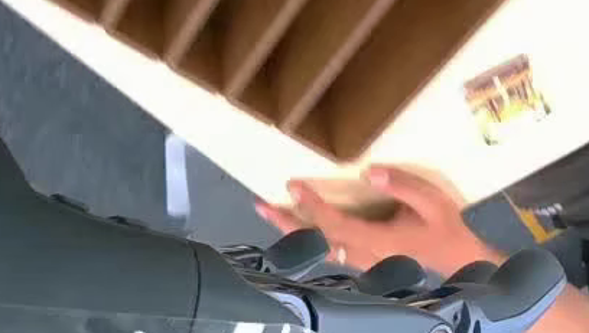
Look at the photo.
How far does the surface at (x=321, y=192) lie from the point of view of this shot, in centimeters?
59.0
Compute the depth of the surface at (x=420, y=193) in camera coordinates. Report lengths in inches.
22.3
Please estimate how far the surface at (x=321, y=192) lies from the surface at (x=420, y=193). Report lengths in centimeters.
9.0
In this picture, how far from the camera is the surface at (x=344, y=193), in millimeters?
593
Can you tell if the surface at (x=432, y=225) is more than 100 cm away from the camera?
no
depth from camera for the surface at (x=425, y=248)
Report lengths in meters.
0.579
